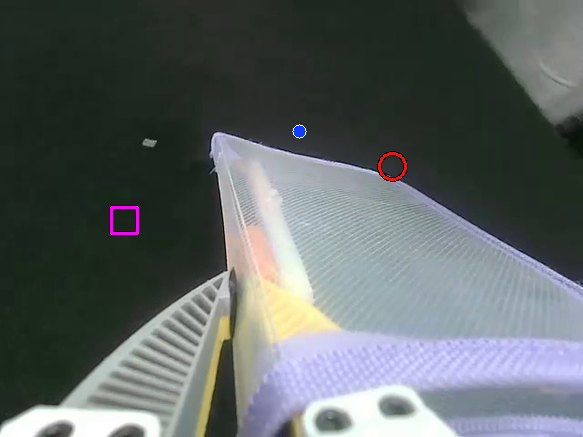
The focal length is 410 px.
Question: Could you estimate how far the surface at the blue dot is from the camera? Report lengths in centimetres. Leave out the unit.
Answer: 29.5

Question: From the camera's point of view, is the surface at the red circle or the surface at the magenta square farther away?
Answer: surface at the red circle

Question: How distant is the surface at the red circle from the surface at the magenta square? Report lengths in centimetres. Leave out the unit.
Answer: 19.3

